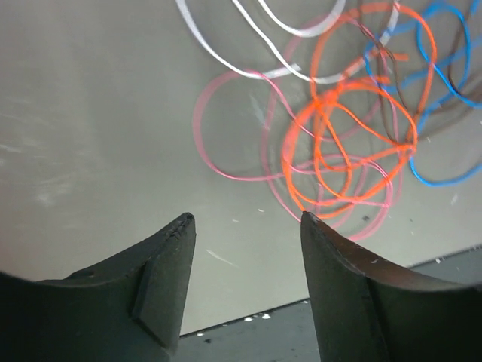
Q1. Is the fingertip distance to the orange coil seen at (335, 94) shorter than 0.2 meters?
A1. yes

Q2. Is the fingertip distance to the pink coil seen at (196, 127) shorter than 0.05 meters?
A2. no

